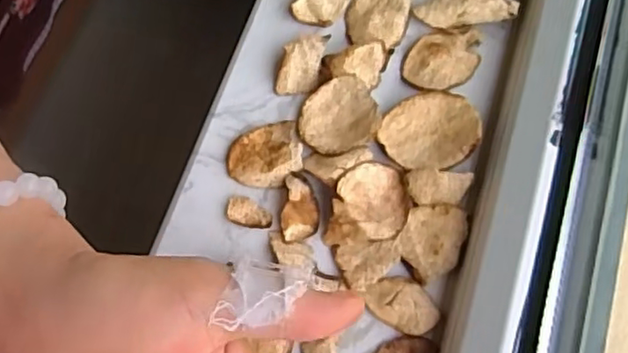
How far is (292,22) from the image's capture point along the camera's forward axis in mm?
378

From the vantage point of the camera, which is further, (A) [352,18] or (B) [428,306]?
(A) [352,18]

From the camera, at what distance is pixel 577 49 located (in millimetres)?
359

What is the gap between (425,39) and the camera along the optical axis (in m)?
0.385

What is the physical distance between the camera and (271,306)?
0.653 feet

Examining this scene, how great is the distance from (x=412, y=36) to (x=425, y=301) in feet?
0.523

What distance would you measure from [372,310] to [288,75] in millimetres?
139

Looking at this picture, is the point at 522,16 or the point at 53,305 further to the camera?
the point at 522,16

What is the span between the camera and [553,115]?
0.344 m

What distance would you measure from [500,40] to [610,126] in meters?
0.086

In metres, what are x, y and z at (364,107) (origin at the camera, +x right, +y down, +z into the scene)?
(0.026, -0.039, 0.353)

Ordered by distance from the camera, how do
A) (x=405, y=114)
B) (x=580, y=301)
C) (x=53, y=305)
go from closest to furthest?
(x=53, y=305) → (x=580, y=301) → (x=405, y=114)

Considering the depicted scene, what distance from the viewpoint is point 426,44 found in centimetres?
38.4

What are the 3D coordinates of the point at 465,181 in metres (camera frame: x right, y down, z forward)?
(0.080, 0.002, 0.354)

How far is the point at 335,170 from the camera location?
1.096 feet

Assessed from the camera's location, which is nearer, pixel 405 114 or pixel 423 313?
pixel 423 313

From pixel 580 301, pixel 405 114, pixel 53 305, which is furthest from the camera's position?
pixel 405 114

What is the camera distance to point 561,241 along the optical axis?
1.079 ft

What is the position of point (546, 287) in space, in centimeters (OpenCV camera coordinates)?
(10.8, 5.3, 32.1)

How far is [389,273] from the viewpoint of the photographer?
0.339m

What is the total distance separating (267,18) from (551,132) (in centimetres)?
17.0

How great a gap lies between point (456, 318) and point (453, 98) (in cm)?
11.9

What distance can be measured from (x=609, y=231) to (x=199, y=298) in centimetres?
22.9
